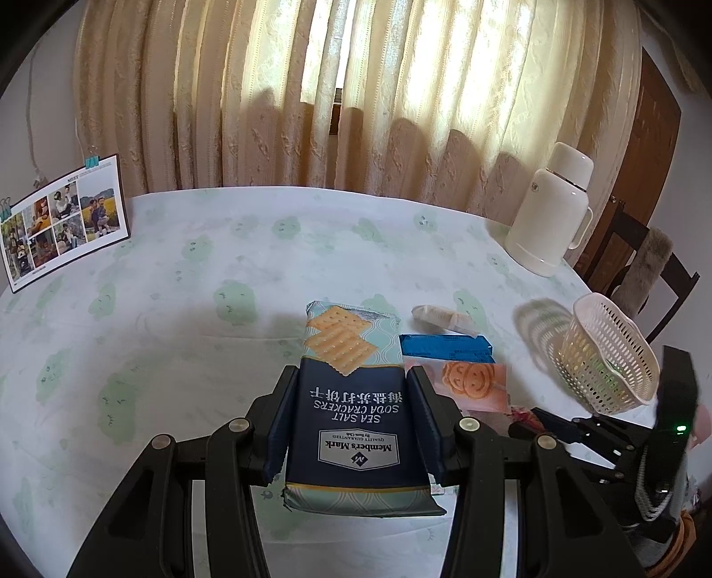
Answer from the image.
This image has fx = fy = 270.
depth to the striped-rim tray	not found
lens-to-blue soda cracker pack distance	4 in
